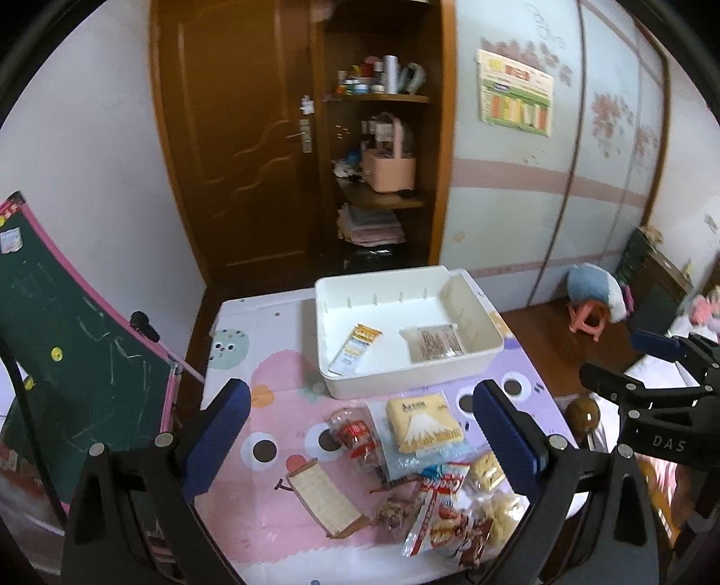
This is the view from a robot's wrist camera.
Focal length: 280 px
**Question:** As seen in the photo, which lies farther from the camera: the spot at pixel (528, 310) or the spot at pixel (550, 150)? Tell me briefly.
**Answer:** The spot at pixel (528, 310), I'd say.

**Question:** Is the spot at pixel (175, 300) or the spot at pixel (465, 303) the nearer one? Tell me briefly.
**Answer:** The nearer one is the spot at pixel (465, 303).

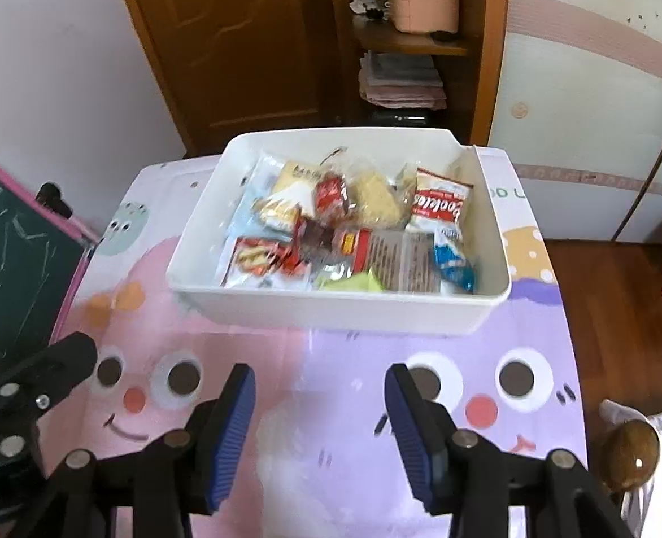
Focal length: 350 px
**Question:** As seen in the photo, which lies farther from the camera: the spot at pixel (351, 450) or the spot at pixel (533, 47)? Tell me briefly.
**Answer:** The spot at pixel (533, 47), I'd say.

**Question:** Is the spot at pixel (511, 397) or the spot at pixel (262, 58) the nearer one? Tell me briefly.
**Answer:** The nearer one is the spot at pixel (511, 397).

